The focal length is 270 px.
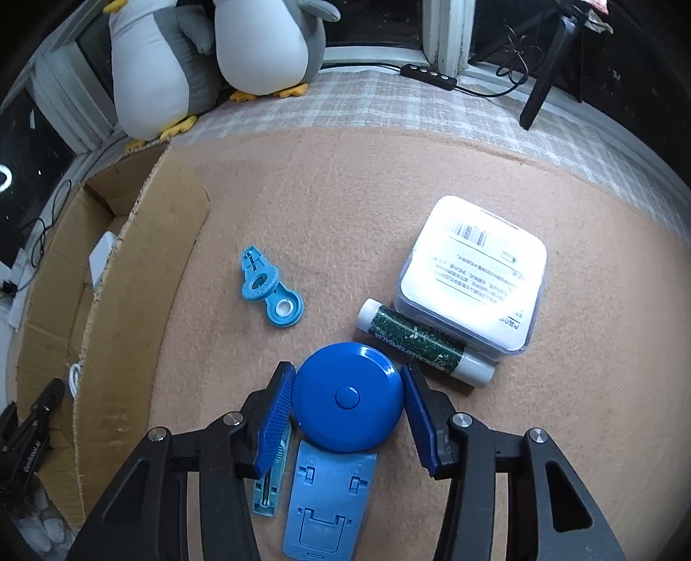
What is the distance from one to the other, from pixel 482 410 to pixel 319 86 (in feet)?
1.130

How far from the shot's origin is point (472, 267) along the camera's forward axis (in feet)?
0.375

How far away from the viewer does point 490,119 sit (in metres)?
0.193

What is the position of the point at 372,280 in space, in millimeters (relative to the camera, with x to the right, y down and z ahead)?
(14, -10, 144)

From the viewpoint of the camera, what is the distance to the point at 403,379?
0.112 metres

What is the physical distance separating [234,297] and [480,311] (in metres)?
0.133

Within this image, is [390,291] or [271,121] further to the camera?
[271,121]

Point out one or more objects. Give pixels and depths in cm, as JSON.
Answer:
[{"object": "blue phone stand", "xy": [330, 504], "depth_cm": 10.0}, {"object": "teal clip", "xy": [269, 487], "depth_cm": 9.9}, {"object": "round blue tape measure", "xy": [348, 410], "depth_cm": 10.5}, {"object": "box", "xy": [130, 302], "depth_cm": 10.7}, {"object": "green-labelled tube", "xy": [423, 348], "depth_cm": 11.5}, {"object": "white square case", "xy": [473, 275], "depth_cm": 11.3}]

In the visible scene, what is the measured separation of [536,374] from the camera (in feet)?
0.378

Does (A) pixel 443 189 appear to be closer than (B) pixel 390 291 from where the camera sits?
No

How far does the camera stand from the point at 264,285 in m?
0.114

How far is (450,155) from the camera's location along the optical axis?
6.82 inches

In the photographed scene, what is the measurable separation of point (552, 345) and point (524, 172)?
13.9 centimetres

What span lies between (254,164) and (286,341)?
0.494 feet

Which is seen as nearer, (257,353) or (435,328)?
(435,328)

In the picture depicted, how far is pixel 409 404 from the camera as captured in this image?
0.330ft

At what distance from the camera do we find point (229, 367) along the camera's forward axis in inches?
5.32

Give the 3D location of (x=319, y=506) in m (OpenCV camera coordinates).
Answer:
(-0.013, 0.101, 0.100)
